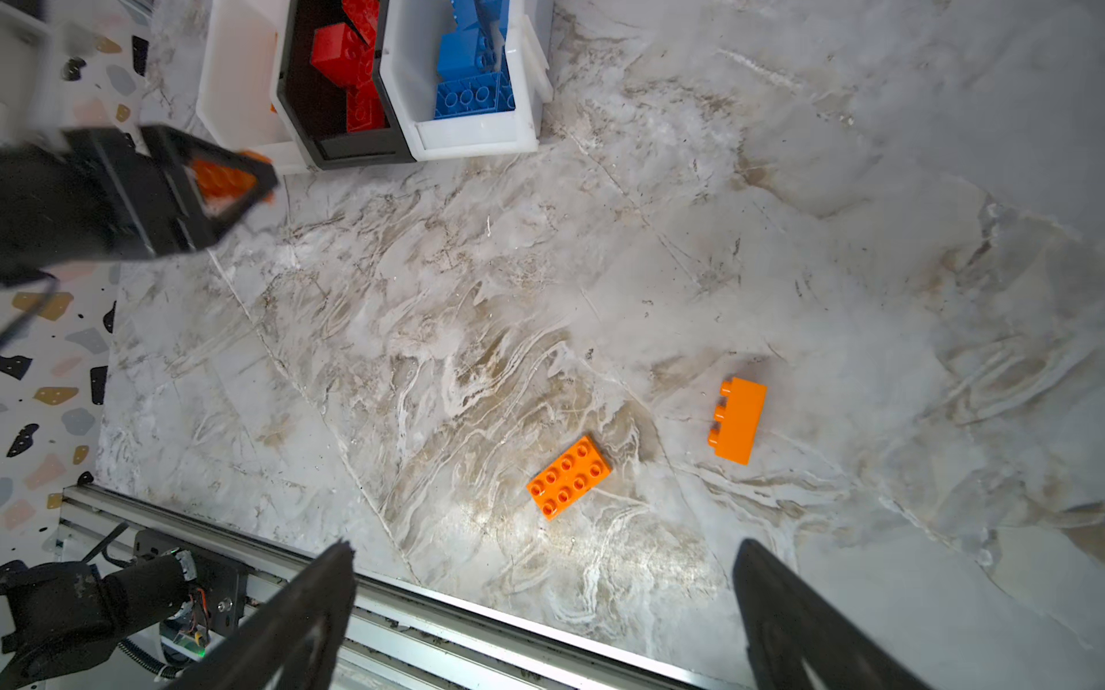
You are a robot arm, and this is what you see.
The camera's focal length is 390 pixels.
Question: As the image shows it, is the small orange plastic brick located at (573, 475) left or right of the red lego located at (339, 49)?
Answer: Right.

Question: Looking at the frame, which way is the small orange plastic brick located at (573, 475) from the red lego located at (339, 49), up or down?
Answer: Down.

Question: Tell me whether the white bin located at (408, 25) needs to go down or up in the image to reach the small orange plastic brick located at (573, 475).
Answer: Down.

